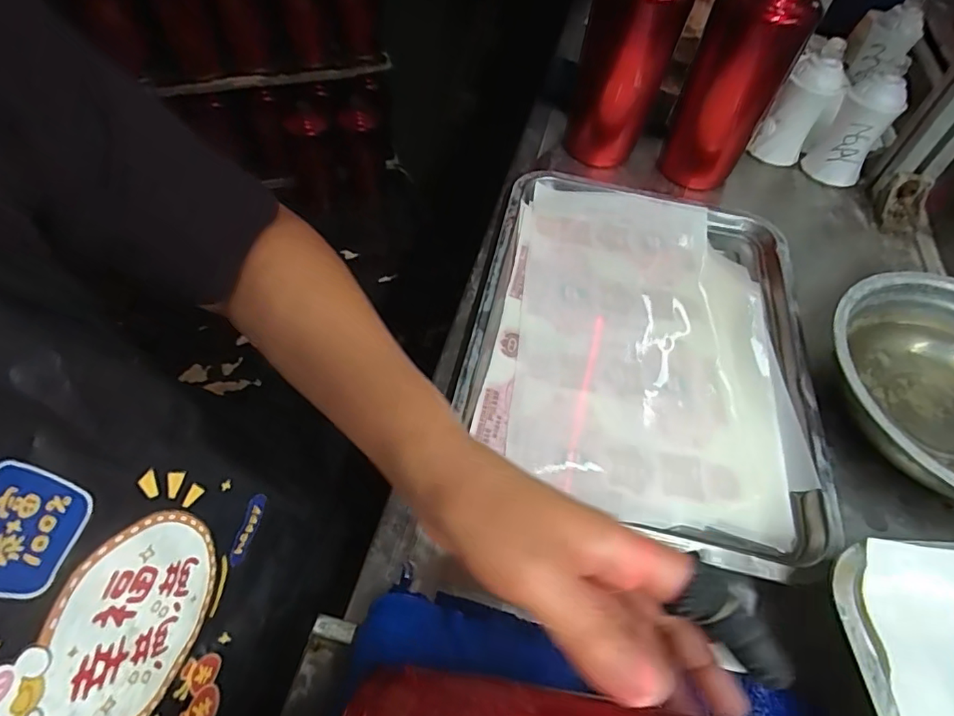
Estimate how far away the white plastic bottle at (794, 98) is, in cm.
57.0
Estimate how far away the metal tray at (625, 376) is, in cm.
42.2
